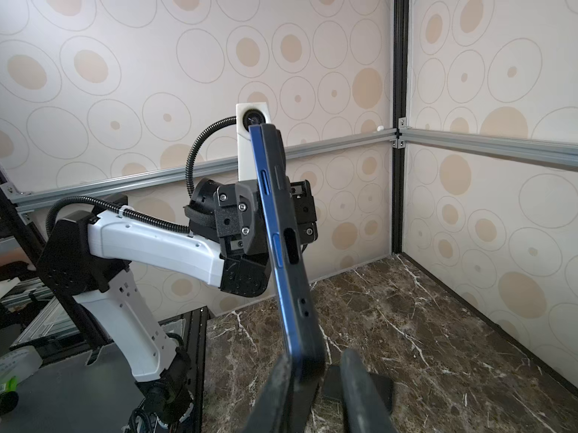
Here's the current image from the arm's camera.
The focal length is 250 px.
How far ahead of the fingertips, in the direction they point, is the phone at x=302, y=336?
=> 0.8cm
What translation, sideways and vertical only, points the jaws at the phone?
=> 0.5cm to the left and 0.5cm up
